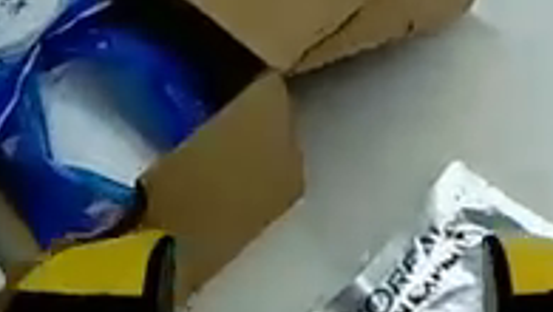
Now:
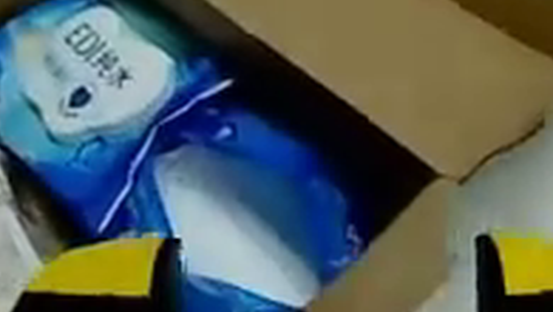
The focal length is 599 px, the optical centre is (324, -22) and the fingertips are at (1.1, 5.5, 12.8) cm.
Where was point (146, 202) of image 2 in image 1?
[30, 110]
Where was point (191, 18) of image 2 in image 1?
out of view
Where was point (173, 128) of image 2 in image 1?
[57, 44]
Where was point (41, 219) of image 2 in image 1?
out of view
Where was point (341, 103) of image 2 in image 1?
[202, 15]
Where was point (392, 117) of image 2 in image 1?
[236, 20]
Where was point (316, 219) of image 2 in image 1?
[171, 116]
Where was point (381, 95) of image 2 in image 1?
[239, 9]
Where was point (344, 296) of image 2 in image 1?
[179, 172]
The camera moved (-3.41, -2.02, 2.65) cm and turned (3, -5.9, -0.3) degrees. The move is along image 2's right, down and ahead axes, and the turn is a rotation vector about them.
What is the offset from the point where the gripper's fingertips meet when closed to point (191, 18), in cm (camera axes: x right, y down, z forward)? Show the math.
Match in image 1: out of view, so can't triangulate
Depth by eye: about 28.3 cm
Right of the camera = (x - centre x) * depth / focal length = (191 - 324) * 28.3 / 599 = -6.3 cm
Down from the camera = (y - centre y) * depth / focal length = (18 - (-22)) * 28.3 / 599 = 1.9 cm
From the fingertips = (right, down, depth) - fingertips = (-6.3, 1.9, 28.3) - (1.1, 5.5, 12.8) = (-7.4, -3.6, 15.5) cm
Between the fingers? no
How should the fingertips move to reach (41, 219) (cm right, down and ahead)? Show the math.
Match in image 1: out of view, so can't triangulate
Depth by eye: about 26.5 cm
Right of the camera: about -14.6 cm
Down from the camera: about 12.4 cm
From the fingertips = (right, down, depth) - fingertips = (-14.6, 12.4, 26.5) - (1.1, 5.5, 12.8) = (-15.7, 6.9, 13.7) cm
Between the fingers? no
